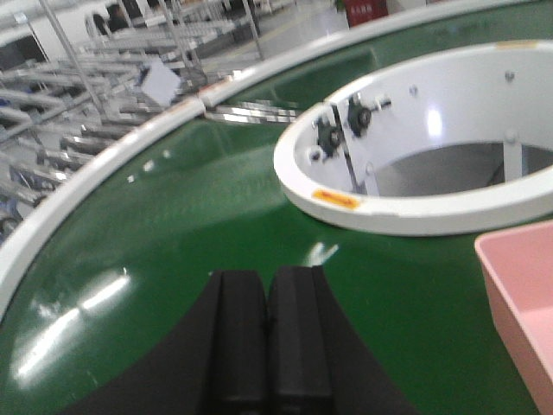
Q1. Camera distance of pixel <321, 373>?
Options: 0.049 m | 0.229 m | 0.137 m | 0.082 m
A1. 0.082 m

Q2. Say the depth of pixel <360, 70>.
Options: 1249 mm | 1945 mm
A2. 1249 mm

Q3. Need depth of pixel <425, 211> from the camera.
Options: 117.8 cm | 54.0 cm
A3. 54.0 cm

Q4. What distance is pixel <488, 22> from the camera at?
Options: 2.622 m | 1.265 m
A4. 1.265 m

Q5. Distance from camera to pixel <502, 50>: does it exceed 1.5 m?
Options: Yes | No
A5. No

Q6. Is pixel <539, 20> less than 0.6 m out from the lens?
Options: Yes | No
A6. No

